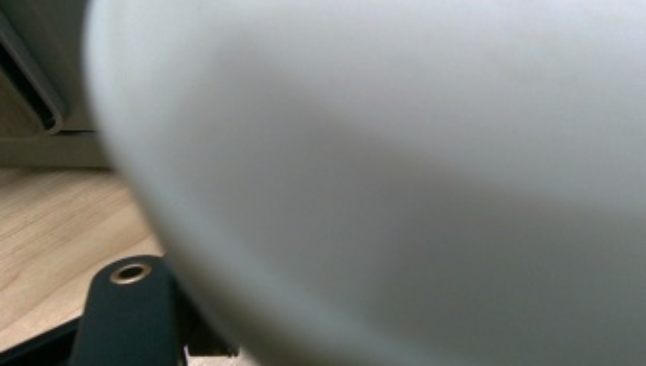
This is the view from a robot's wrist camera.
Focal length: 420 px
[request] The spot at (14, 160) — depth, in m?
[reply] 0.188
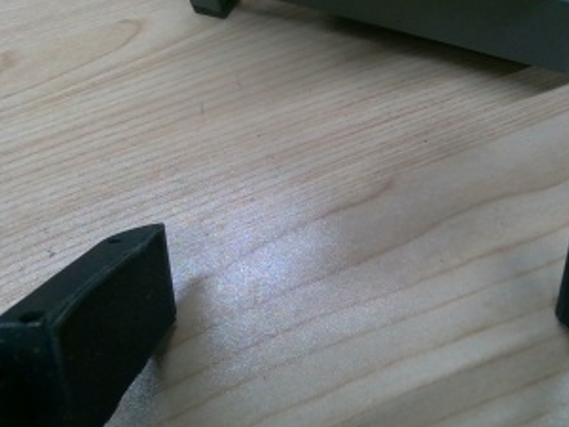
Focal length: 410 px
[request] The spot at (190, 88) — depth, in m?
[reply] 0.149
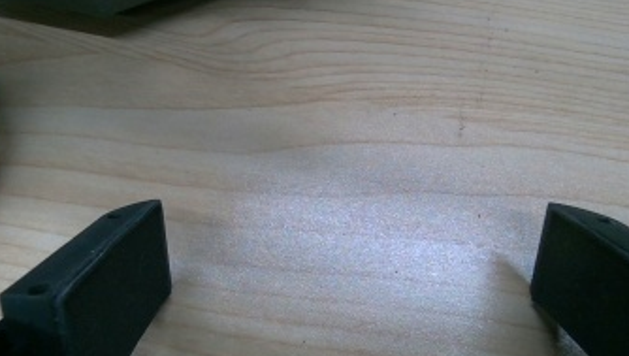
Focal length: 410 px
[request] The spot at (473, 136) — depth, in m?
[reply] 0.073
